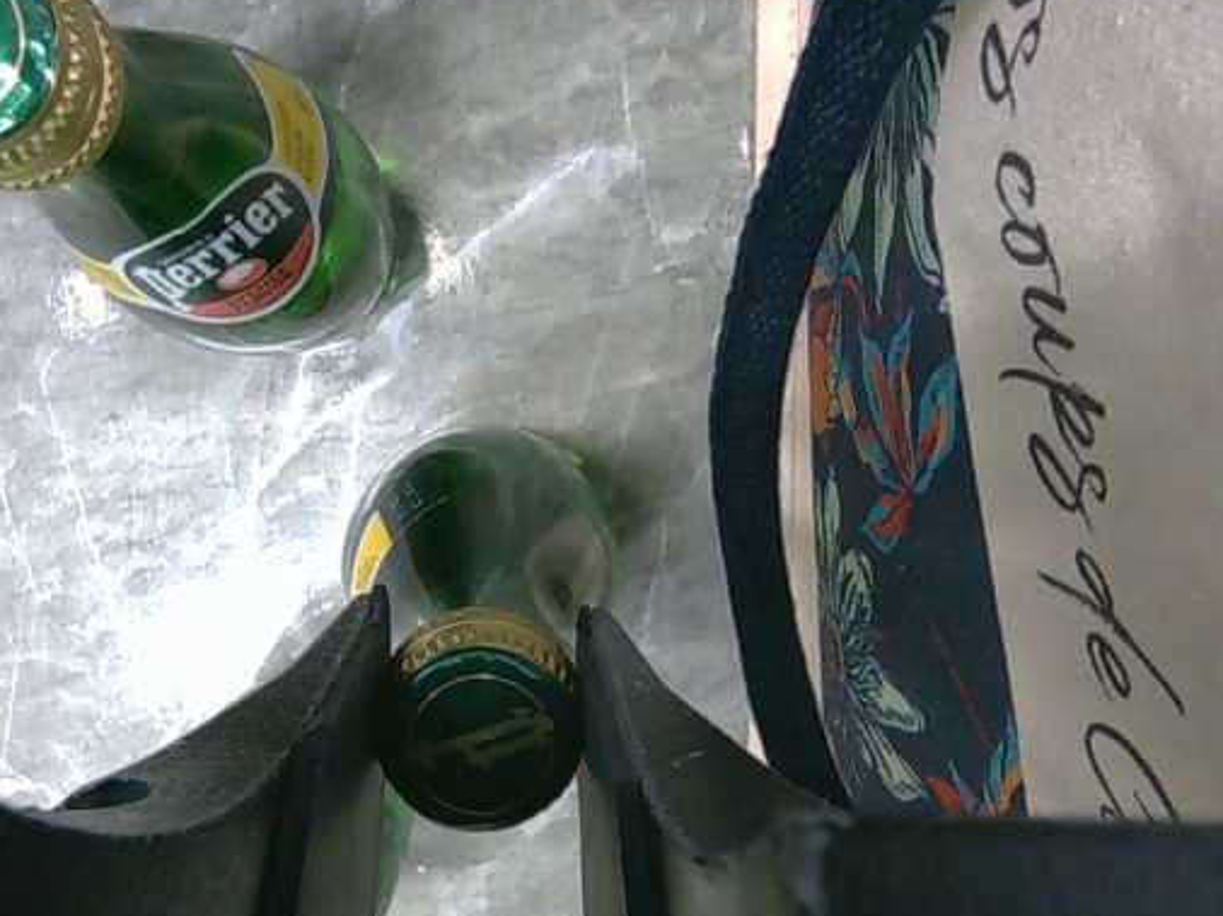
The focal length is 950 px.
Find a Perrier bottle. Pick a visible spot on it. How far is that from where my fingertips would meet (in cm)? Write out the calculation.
Where the fingertips would meet: at (493, 626), depth: about 14.9 cm
Perrier bottle: at (213, 192), depth: about 15.7 cm
Ahead = object depth - fingertip depth = 15.7 - 14.9 = 0.8 cm
Right of the fingertips: about -4.7 cm
Down from the fingertips: about -7.1 cm
Straight-line distance = sqrt(ahead^2 + right^2 + down^2) = sqrt(0.8^2 + (-4.7)^2 + (-7.1)^2) = 8.6 cm
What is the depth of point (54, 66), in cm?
10.9
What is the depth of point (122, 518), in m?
0.303
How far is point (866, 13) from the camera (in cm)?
12.1
